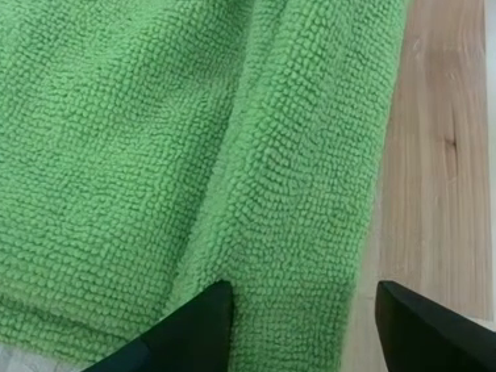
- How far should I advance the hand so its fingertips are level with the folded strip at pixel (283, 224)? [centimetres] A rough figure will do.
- 1 cm
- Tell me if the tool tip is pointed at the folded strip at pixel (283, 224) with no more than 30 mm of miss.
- yes
